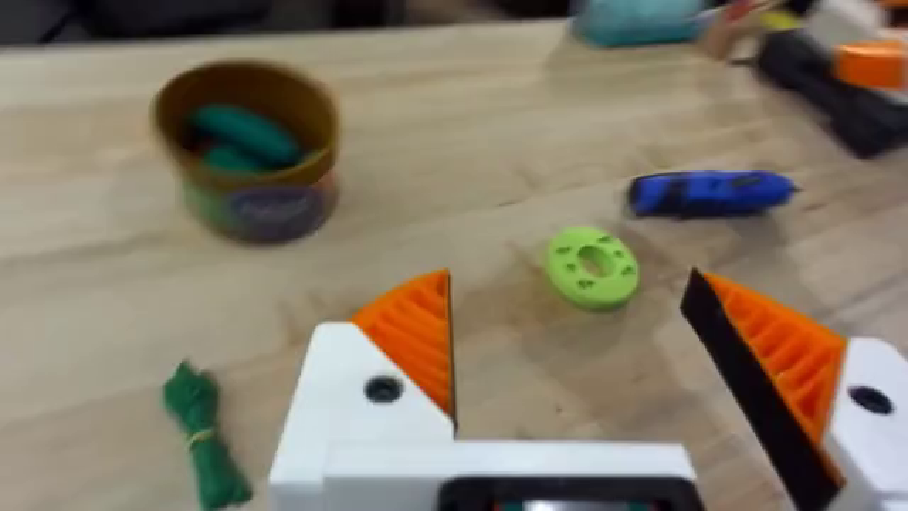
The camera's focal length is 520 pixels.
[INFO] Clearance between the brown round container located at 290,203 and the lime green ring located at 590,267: 7.9 inches
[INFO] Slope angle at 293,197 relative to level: 86 degrees
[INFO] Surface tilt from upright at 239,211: 4 degrees
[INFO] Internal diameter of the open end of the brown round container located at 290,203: 4.8 inches
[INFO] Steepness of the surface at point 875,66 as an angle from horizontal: 88 degrees
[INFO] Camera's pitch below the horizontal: 52 degrees
